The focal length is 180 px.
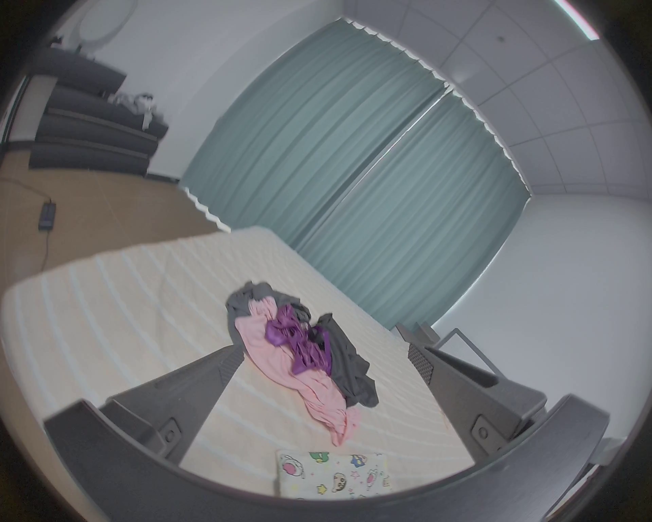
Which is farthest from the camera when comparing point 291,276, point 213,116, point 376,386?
point 213,116

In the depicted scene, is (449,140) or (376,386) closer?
(376,386)

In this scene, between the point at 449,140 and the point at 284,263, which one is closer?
the point at 284,263

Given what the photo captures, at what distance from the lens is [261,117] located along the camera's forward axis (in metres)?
1.395

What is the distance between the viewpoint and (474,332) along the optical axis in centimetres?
128.5

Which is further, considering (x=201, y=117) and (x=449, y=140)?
(x=449, y=140)

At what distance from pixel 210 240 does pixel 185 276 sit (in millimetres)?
273

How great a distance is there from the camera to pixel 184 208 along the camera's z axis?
54.37 inches

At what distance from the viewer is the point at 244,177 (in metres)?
1.560

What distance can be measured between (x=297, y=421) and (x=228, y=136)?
87.49 inches

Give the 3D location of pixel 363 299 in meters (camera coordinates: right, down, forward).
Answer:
(0.387, 0.395, 1.773)

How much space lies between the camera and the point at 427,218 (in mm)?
1549

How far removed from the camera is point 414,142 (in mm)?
1382

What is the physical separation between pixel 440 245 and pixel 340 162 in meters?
1.284

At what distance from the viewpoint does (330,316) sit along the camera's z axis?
626 millimetres

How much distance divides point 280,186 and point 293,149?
0.377 meters

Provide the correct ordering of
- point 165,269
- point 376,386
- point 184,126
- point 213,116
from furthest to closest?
point 213,116 > point 184,126 > point 376,386 > point 165,269

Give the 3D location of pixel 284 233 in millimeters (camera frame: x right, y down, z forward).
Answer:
(-402, -264, 1668)

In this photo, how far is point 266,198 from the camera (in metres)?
1.602

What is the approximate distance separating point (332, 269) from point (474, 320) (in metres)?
1.539

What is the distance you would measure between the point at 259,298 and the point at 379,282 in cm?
144.3

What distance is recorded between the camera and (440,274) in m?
1.680

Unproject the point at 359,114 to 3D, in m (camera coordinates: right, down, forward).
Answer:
(0.318, -1.397, 1.355)
